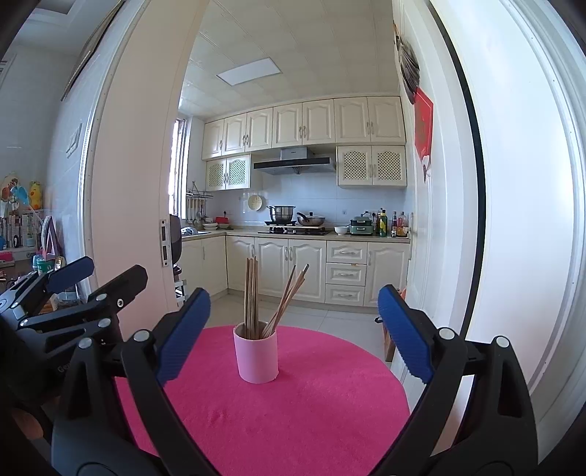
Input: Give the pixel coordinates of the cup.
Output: <256, 357>
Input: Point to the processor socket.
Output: not visible
